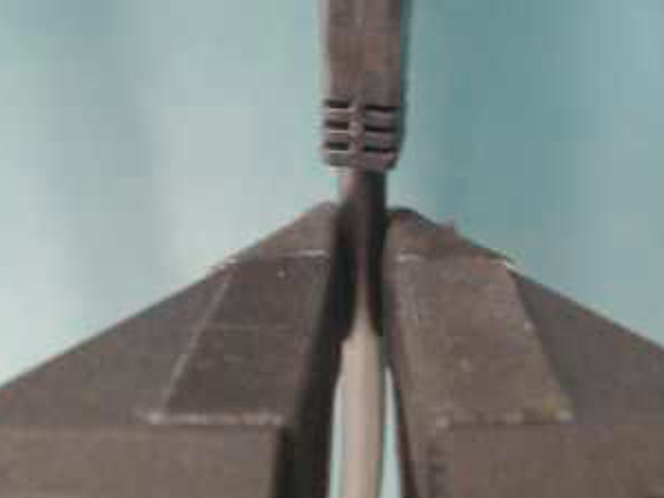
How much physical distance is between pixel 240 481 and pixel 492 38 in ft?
0.599

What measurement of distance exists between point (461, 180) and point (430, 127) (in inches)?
0.49

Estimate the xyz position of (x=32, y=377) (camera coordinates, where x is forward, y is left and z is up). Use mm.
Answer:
(104, 21, -9)

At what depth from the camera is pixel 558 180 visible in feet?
0.894

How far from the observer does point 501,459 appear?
9.2 centimetres

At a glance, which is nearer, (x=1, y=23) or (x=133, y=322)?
(x=133, y=322)

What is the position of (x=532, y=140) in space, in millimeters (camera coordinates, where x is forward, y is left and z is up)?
(269, -38, 20)

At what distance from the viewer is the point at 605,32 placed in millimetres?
259

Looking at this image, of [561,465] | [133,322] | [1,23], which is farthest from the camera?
[1,23]

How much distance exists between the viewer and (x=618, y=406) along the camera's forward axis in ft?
0.317

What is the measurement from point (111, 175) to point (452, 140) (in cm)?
6.6

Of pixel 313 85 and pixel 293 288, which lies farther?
pixel 313 85

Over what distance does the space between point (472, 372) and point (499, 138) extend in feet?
0.552

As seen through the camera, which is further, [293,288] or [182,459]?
[293,288]

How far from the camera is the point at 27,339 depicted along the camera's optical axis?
0.297 meters

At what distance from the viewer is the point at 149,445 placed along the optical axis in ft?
0.301

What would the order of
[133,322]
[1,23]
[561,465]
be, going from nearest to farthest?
[561,465]
[133,322]
[1,23]

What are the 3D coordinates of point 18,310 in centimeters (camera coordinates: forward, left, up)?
(29.4, 6.4, -1.3)

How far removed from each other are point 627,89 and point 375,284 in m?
0.130

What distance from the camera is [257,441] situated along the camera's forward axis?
9.4cm

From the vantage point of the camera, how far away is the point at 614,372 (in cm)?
10.3

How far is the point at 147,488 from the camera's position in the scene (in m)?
0.086

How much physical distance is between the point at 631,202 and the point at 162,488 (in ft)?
0.659
